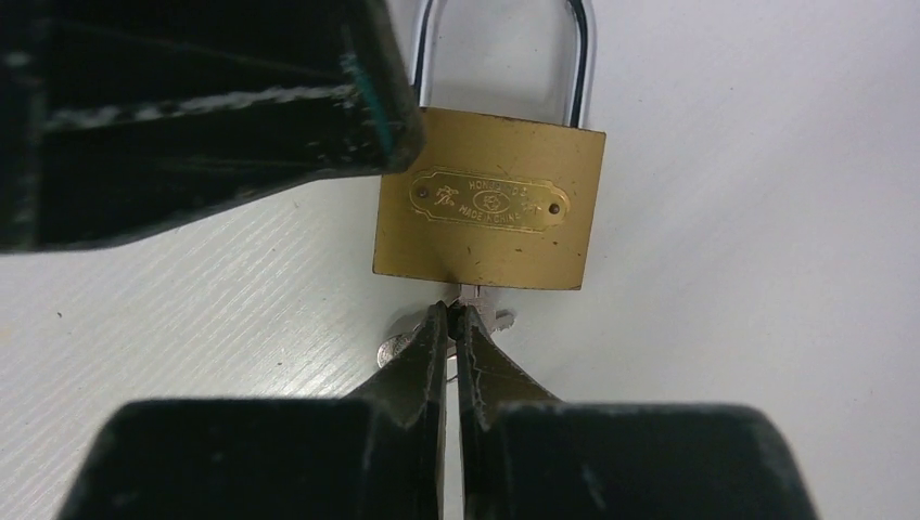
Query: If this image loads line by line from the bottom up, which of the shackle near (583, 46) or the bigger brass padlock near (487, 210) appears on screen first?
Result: the bigger brass padlock
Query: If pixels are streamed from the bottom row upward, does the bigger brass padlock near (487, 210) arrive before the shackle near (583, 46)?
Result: yes
